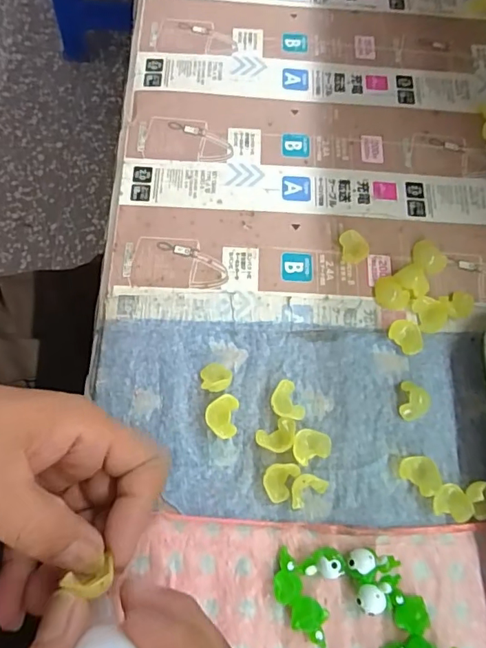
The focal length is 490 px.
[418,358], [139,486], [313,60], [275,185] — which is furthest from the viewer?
[313,60]

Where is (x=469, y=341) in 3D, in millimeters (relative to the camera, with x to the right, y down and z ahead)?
(145, 11, 312)

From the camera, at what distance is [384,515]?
0.272 meters

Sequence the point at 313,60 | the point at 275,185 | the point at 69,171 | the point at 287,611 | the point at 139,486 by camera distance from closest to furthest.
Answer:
the point at 139,486 < the point at 287,611 < the point at 275,185 < the point at 313,60 < the point at 69,171

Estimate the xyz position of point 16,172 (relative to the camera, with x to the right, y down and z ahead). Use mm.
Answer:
(-552, -370, 1186)

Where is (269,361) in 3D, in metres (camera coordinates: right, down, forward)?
(0.016, 0.023, 0.296)

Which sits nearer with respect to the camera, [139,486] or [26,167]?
[139,486]

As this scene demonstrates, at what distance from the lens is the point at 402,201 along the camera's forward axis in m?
0.342

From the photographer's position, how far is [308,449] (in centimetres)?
27.9

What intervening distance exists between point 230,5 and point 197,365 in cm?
30.0

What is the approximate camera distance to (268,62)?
1.227ft

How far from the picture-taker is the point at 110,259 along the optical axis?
0.316 m

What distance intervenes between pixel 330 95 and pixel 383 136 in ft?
0.173

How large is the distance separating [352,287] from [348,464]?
0.112 m

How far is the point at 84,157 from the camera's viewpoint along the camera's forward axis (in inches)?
47.25

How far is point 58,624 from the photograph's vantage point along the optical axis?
0.182 meters

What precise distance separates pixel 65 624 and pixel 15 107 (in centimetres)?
135.2

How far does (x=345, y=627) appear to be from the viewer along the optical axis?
255 mm

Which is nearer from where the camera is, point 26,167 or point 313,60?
point 313,60

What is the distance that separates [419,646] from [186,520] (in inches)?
5.25

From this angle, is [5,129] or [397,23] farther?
[5,129]

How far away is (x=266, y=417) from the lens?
0.939ft

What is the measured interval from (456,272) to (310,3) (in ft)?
0.839
